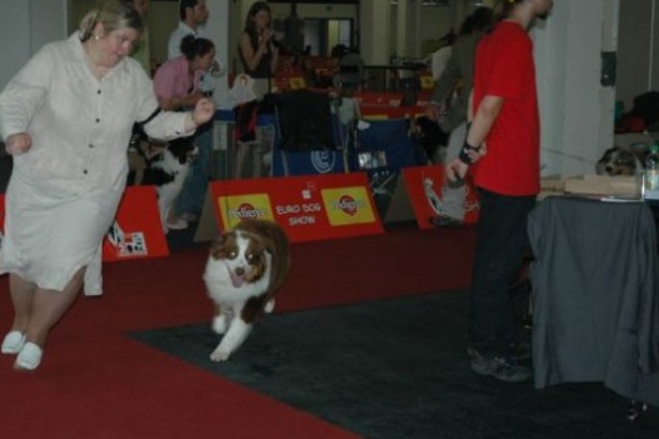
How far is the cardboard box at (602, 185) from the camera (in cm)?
485.2
